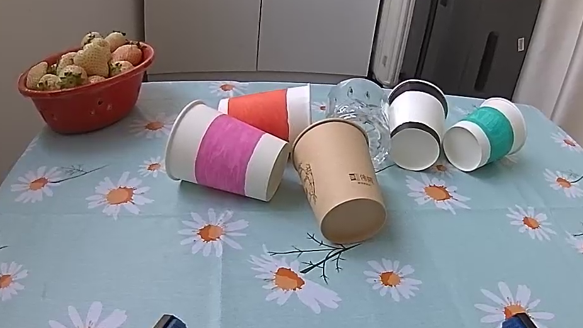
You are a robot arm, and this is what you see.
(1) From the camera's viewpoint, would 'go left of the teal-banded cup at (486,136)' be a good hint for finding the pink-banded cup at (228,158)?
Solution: yes
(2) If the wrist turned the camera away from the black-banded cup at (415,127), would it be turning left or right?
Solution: left
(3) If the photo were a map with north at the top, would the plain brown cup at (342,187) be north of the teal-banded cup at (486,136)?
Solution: no
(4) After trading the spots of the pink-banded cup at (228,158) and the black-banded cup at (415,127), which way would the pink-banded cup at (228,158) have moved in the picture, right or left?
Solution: right
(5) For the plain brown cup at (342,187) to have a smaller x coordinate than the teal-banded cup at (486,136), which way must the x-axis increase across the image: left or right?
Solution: right
